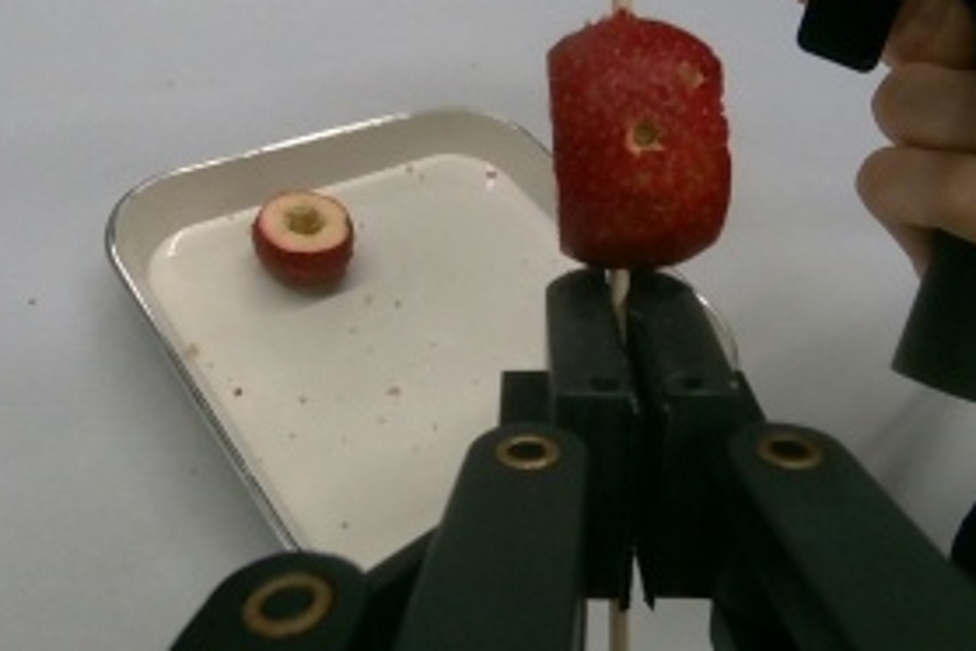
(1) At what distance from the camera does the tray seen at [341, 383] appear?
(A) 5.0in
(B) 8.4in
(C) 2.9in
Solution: B
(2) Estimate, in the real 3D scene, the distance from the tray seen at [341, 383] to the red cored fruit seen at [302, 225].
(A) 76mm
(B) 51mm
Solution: B
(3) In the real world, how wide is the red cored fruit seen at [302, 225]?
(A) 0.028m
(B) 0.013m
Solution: A
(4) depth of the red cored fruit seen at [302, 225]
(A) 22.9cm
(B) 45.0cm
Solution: A
